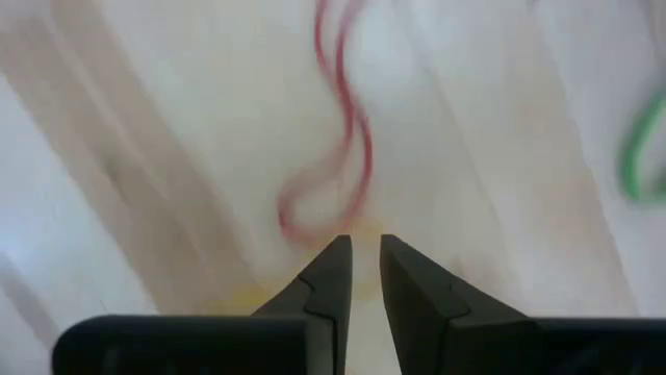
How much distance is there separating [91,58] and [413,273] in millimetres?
125

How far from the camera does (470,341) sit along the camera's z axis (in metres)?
0.051

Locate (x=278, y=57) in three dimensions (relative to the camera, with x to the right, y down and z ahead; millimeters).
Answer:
(-20, -47, 120)

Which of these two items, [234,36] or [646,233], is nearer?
[234,36]

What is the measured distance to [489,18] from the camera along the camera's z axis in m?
0.125

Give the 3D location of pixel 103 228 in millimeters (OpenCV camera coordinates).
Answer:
(-86, 14, 124)

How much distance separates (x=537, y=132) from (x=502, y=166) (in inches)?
0.75

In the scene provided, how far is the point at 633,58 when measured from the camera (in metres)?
0.132

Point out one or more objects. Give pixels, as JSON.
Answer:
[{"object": "mid-table red band", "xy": [338, 156]}]

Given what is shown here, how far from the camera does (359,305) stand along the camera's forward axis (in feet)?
0.455

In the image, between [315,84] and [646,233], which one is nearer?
[315,84]

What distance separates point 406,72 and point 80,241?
0.136m

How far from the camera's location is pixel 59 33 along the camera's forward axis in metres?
0.113

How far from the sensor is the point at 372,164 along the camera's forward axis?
0.130 metres

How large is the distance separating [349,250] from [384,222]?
0.141ft

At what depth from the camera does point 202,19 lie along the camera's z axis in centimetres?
11.6

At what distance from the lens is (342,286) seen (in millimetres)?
72
